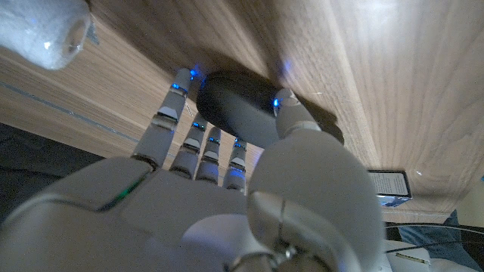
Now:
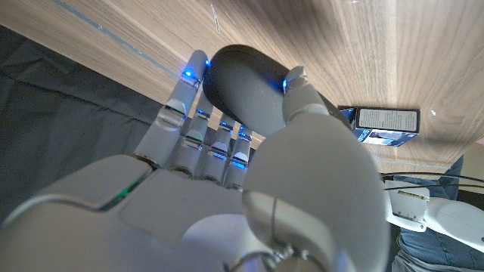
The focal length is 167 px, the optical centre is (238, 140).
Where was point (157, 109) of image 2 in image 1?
hidden
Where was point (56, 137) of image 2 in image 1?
out of view
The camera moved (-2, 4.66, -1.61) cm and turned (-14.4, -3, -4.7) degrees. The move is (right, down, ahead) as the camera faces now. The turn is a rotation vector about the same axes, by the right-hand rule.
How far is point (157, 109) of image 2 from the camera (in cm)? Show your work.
In image 1: hidden, so can't triangulate
Estimated depth: about 67.4 cm
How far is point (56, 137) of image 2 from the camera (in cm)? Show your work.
In image 1: out of view, so can't triangulate
Estimated depth: about 50.4 cm
